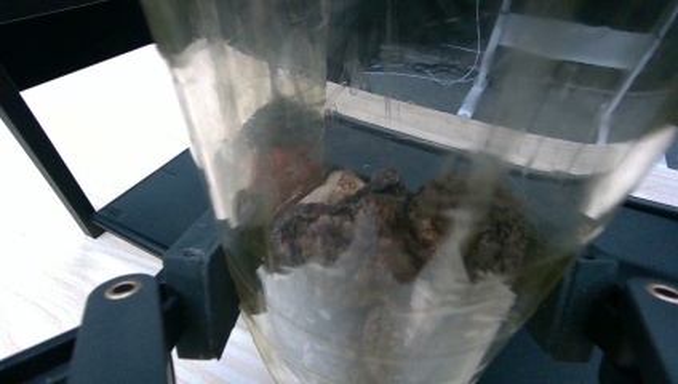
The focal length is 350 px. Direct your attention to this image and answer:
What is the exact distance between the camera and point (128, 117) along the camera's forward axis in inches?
13.45

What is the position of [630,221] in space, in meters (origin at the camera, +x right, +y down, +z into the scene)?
(0.211, 0.021, 0.247)

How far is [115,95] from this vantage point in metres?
0.37

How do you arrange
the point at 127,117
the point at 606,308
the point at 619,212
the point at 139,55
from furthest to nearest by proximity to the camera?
the point at 139,55, the point at 127,117, the point at 619,212, the point at 606,308

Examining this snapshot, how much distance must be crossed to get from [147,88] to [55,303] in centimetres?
27.0

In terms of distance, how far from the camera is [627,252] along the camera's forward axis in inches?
8.91

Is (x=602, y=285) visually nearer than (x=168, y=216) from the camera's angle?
Yes

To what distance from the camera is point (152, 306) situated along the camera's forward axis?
0.06 meters

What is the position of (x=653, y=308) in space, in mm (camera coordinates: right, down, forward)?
(53, 19, 58)

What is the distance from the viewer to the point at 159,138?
317 mm

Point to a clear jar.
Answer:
[384, 240]

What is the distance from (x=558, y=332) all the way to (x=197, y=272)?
0.08 meters

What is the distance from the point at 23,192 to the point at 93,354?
0.29 meters

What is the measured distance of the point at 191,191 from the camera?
246mm

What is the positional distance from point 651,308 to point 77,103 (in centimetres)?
45.4

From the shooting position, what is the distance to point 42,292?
198 mm

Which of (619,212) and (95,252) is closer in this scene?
(95,252)

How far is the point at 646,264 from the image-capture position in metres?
0.22
